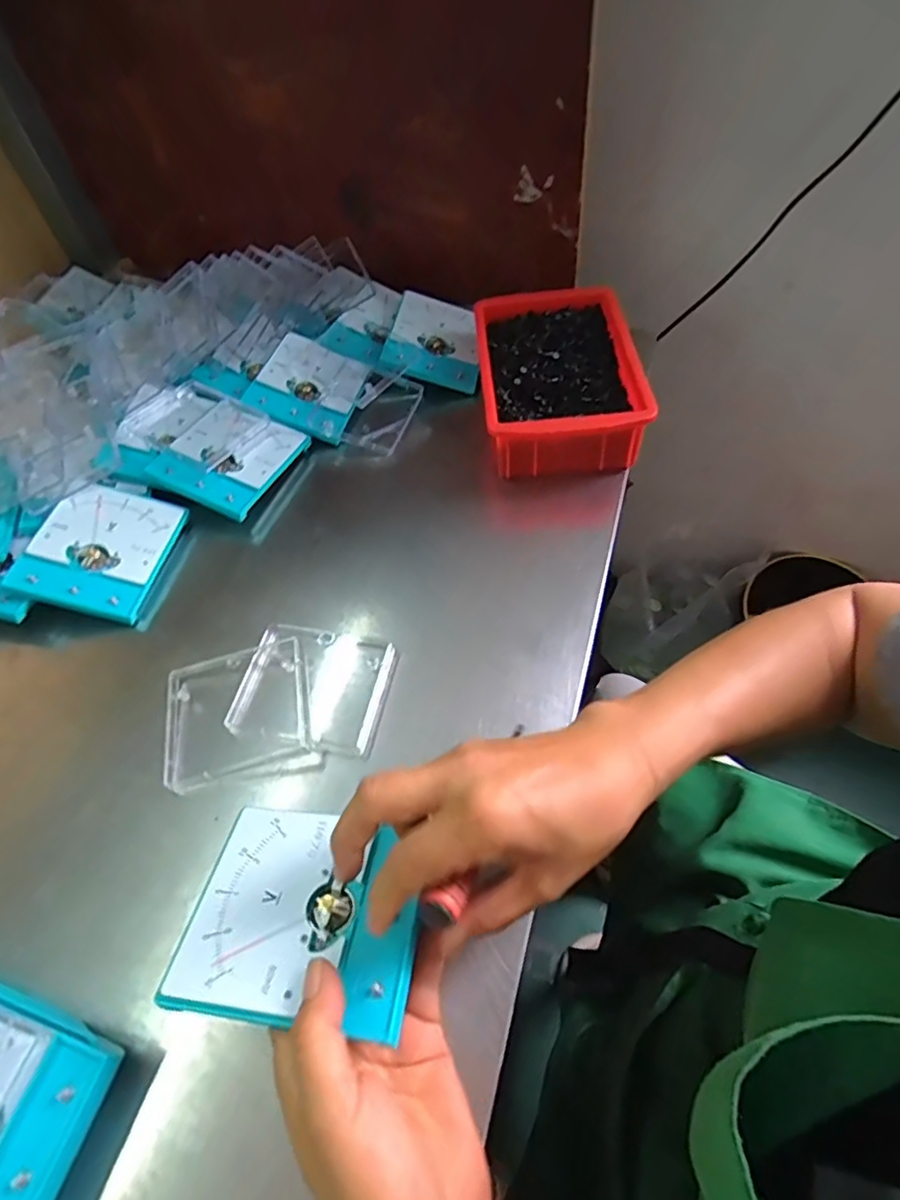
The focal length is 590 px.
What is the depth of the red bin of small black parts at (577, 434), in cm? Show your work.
Edge pixels: (567, 289), (567, 474)
Physical span ≈ 17.0 cm
Span in pixels = 474 − 289 = 185 px
Distance = focal length × physical span / span in pixels = 590 × 17.0 / 185 = 54.2 cm
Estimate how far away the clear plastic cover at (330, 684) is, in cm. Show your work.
Edge pixels: (242, 677), (385, 704)
Physical span ≈ 10.1 cm
Span in pixels = √((385 − 242)² + (704 − 677)²) = 146 px
Distance = focal length × physical span / span in pixels = 590 × 10.1 / 146 = 40.8 cm
